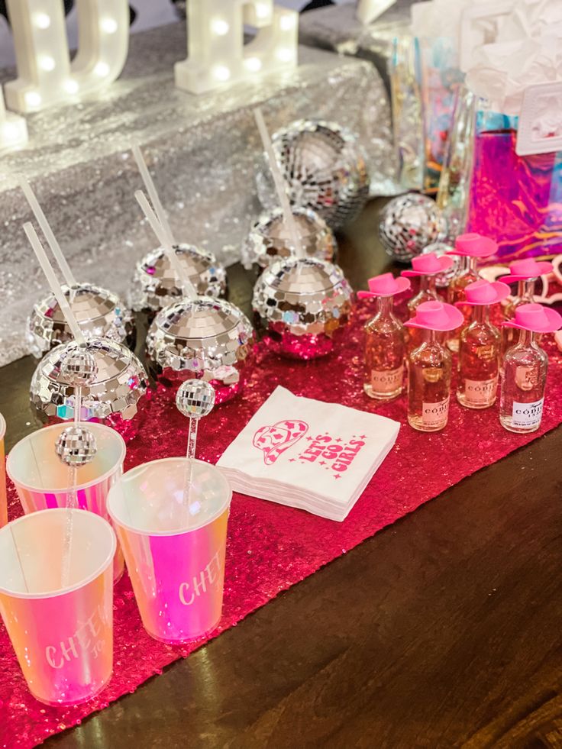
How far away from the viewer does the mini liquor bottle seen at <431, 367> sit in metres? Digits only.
1.32
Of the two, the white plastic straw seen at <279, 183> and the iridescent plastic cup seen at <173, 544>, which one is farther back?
white plastic straw
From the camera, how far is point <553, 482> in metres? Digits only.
1.28
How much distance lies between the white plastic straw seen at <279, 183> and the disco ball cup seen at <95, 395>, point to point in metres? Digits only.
0.30
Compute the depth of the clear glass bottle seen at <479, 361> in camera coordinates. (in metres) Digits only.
1.36
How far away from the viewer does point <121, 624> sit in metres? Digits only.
1.16
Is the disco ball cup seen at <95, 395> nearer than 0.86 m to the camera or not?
no
